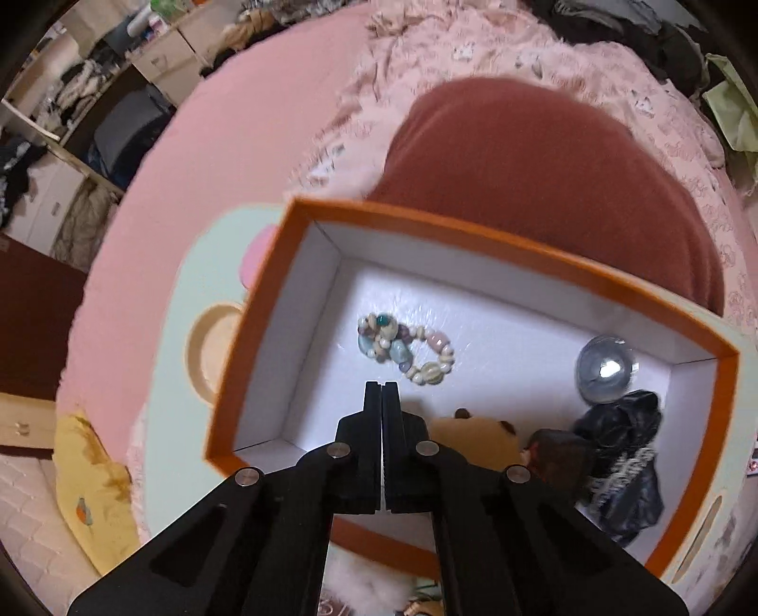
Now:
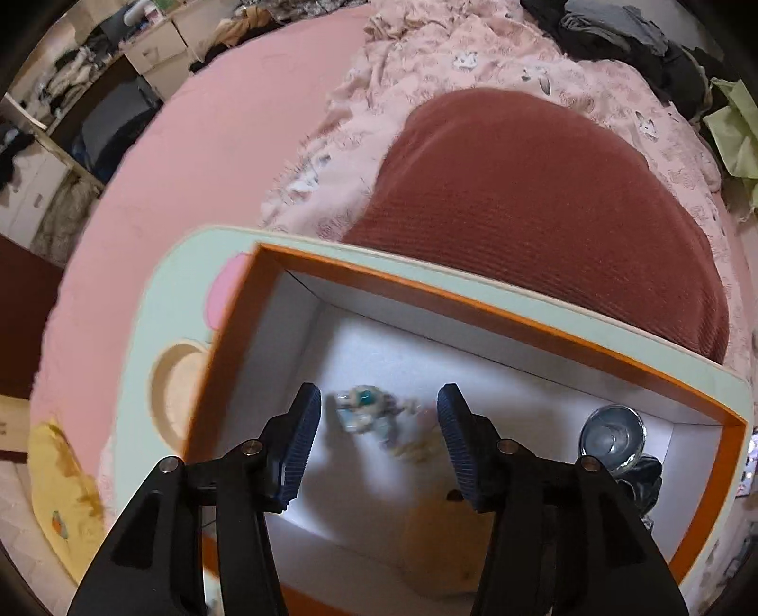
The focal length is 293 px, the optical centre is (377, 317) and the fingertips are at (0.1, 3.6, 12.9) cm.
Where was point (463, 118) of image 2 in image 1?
[459, 100]
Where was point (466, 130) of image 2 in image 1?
[461, 110]
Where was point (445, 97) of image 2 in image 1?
[445, 87]
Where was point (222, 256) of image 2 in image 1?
[254, 228]
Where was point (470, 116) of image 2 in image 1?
[465, 99]
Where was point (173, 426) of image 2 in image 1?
[207, 383]
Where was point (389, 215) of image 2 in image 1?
[398, 182]
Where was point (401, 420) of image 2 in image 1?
[413, 347]
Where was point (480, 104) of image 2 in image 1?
[476, 90]
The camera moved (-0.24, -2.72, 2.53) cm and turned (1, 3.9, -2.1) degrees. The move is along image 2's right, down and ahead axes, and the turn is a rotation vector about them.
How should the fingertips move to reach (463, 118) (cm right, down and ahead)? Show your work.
Same point in image 1: (459, 100)
Lens distortion: too large to triangulate
Depth by eye ≈ 14.2 cm
Right of the camera ≈ 5.3 cm
Down from the camera ≈ -12.2 cm
Offset = (right, down, depth) − fingertips = (5.3, -12.2, 14.2) − (0.1, 3.6, 12.9) = (5.2, -15.8, 1.3) cm
Would the fingertips close on that exact spot? no
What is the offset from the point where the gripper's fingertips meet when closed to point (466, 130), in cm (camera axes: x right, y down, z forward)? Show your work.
Same point in image 1: (461, 110)
Lens distortion: too large to triangulate
Depth by eye ≈ 13.8 cm
Right of the camera ≈ 5.2 cm
Down from the camera ≈ -10.9 cm
Offset = (right, down, depth) − fingertips = (5.2, -10.9, 13.8) − (0.1, 3.6, 12.9) = (5.1, -14.5, 0.9) cm
Would the fingertips close on that exact spot? no
